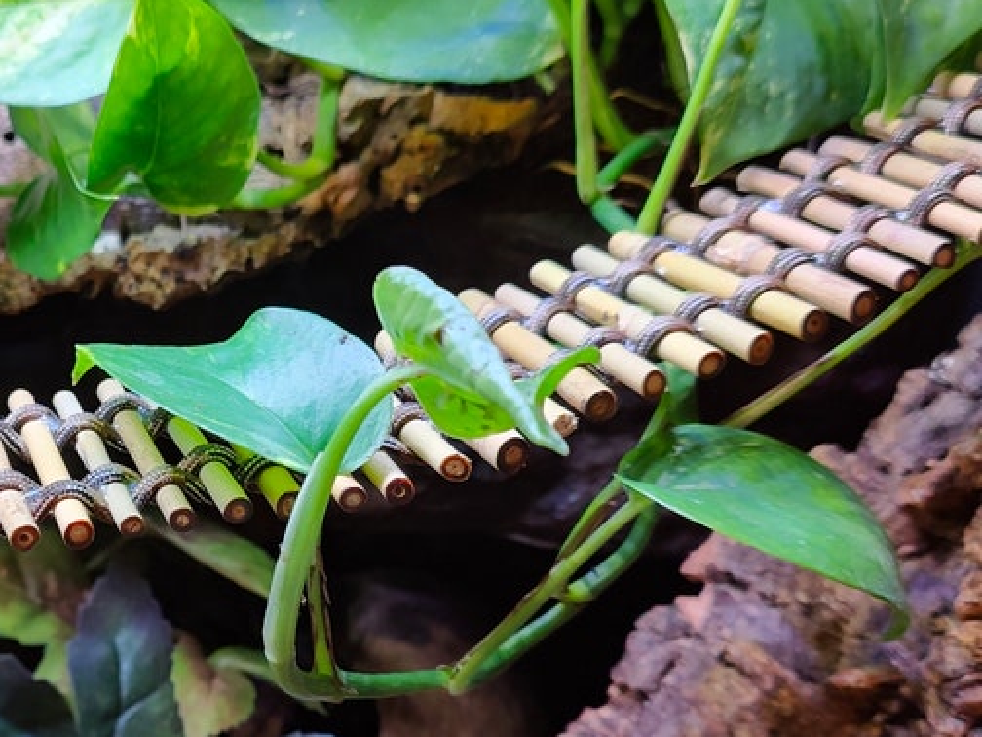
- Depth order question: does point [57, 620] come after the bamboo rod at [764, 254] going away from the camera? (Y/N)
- Y.
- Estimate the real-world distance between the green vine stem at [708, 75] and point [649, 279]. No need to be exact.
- 4 cm.
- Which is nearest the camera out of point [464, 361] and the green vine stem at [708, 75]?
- Point [464, 361].
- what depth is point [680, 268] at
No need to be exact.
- 34 cm.
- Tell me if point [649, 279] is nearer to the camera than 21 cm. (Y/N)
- N.
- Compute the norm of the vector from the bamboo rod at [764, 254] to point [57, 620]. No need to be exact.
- 21 cm.
